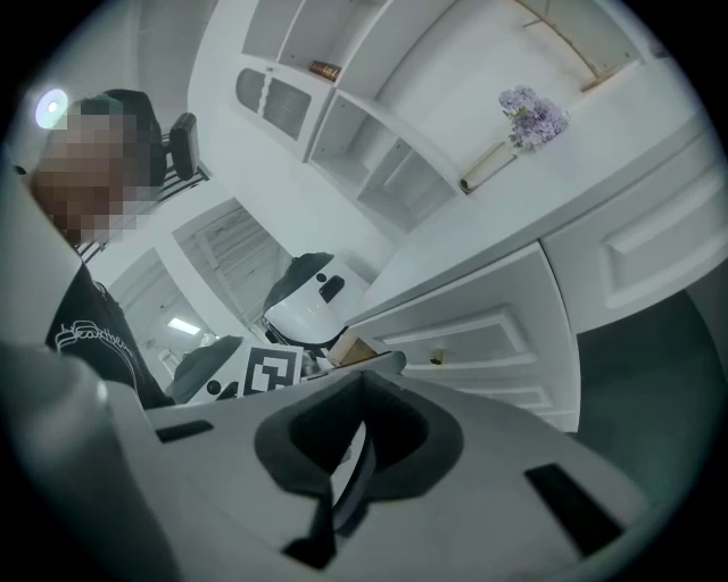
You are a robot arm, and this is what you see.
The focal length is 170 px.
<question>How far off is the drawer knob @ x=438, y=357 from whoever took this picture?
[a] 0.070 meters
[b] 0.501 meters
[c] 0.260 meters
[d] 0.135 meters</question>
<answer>c</answer>
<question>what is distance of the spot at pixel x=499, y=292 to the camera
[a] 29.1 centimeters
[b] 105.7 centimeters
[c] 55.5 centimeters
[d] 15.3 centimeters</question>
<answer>d</answer>
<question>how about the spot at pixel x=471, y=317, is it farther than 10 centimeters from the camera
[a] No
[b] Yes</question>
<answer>b</answer>
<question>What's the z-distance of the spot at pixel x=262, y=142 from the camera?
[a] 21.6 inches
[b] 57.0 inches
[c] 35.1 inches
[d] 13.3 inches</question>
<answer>c</answer>
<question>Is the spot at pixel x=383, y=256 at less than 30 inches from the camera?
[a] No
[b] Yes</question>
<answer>a</answer>
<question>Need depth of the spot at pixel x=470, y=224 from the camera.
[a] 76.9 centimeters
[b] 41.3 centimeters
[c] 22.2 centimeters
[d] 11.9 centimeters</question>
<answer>c</answer>
